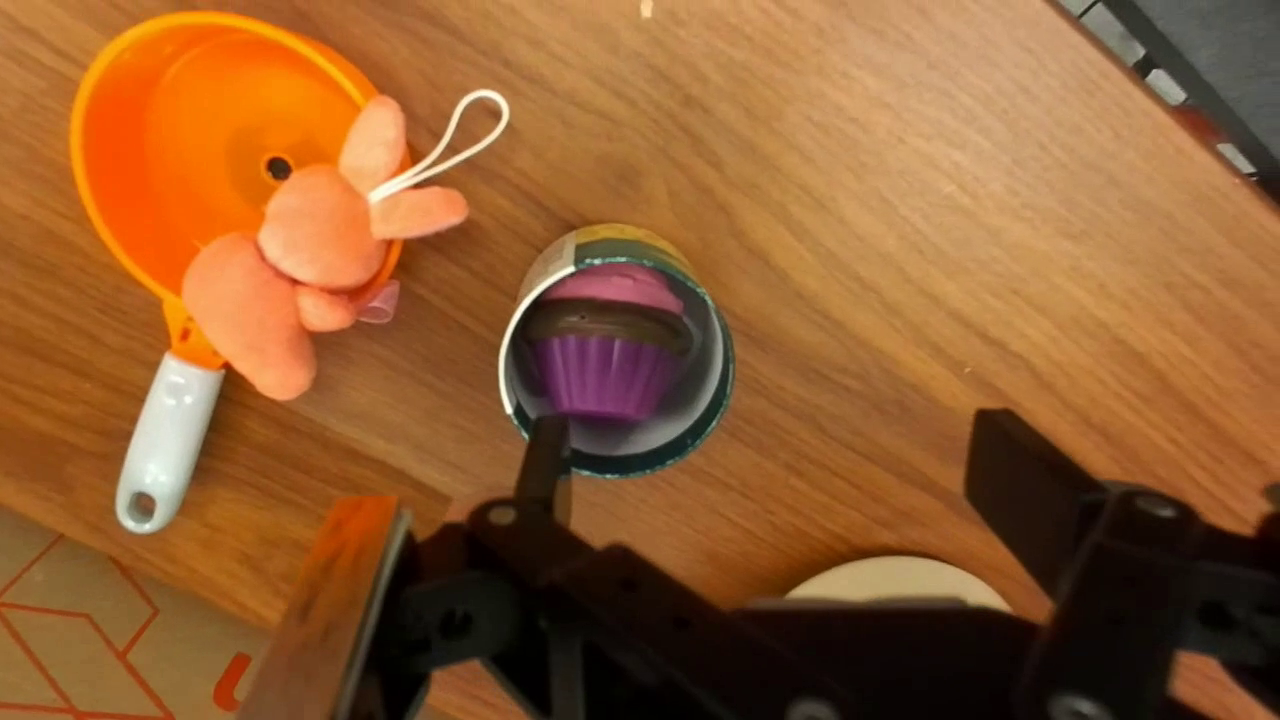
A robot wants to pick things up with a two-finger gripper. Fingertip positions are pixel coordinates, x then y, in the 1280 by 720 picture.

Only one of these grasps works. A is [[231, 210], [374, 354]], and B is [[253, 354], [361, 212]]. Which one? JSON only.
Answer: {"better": "A", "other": "finger_hits_object"}

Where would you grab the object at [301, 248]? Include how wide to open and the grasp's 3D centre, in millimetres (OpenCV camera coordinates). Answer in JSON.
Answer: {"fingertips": [[286, 141], [447, 315]], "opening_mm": 67, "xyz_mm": [-81, -39, 223]}

